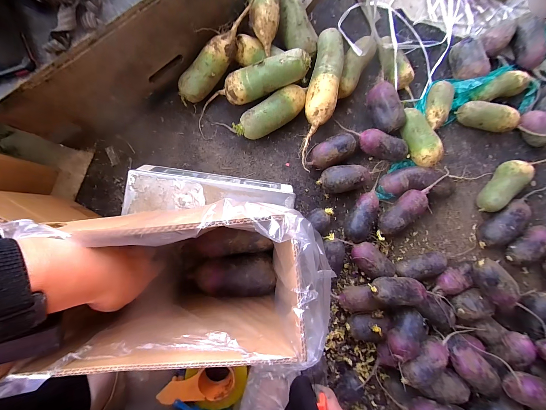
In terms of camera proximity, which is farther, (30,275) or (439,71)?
(439,71)

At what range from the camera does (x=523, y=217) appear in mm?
541

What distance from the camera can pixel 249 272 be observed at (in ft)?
1.129

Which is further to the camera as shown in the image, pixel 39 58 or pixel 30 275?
pixel 39 58

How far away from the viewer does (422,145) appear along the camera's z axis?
0.545m

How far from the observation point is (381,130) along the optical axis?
569 millimetres

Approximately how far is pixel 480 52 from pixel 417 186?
337 millimetres

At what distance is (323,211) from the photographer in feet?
1.798

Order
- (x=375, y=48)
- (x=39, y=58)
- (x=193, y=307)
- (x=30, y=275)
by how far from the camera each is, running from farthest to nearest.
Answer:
(x=375, y=48) > (x=39, y=58) > (x=193, y=307) > (x=30, y=275)

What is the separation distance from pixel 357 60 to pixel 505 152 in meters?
0.445

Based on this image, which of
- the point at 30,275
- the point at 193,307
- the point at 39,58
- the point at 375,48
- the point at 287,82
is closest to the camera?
the point at 30,275

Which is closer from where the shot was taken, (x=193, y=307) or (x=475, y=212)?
(x=193, y=307)

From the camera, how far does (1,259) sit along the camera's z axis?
162 mm

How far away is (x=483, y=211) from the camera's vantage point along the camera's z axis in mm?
567

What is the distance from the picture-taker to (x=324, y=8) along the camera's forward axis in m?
0.597

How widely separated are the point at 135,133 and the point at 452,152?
31.03 inches

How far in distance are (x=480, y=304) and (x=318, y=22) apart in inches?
30.08

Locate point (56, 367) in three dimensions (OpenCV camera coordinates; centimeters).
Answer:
(-18.8, 14.1, 20.5)

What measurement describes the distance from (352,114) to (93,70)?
55.1cm

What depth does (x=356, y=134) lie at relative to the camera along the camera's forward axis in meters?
0.569

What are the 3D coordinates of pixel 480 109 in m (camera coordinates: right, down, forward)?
(0.485, -0.222, 0.549)

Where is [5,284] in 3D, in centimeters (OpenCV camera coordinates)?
(-17.9, 5.3, 15.7)

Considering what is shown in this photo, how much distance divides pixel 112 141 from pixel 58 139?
0.095m
